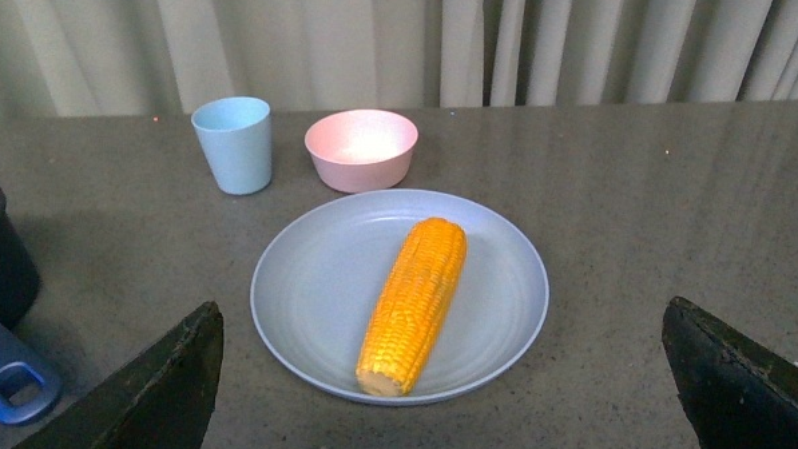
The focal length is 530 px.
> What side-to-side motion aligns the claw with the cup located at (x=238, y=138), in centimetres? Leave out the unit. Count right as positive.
-15.9
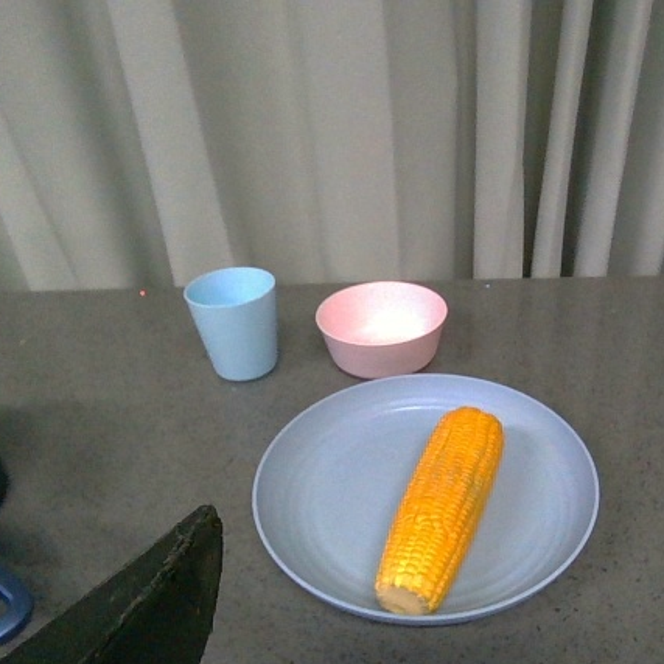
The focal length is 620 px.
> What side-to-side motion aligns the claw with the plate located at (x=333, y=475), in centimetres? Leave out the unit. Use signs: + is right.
-7.3
